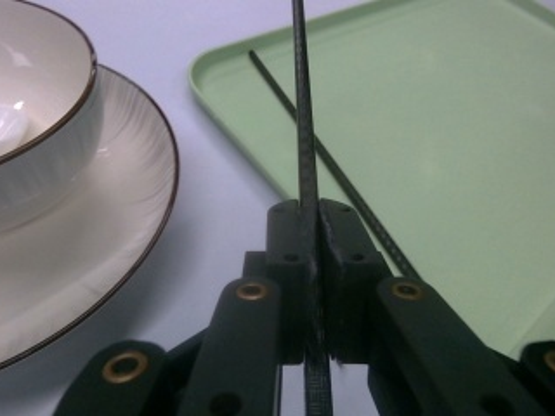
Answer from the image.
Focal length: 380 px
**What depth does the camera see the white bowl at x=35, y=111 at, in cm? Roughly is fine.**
18 cm from the camera.

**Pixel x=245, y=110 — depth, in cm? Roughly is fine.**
25 cm from the camera.

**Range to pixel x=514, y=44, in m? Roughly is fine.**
That's 0.35 m.

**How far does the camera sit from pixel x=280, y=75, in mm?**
Roughly 274 mm.

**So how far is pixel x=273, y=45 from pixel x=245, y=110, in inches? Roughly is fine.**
About 3 in.

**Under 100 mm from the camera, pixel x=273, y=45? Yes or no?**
no

